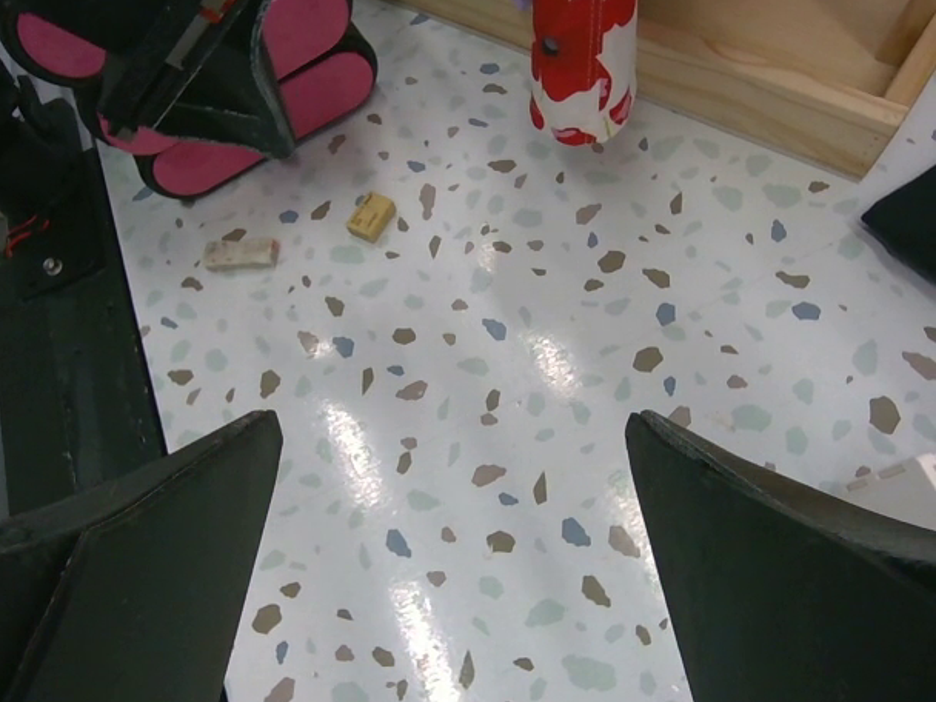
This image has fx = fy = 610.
In a per-half count of items, which half's total, left or right, does the tan rectangular eraser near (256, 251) add to?
=> Left.
Seen through the back of a slide of this image, which side holds the tan rectangular eraser, right or left?
=> Right.
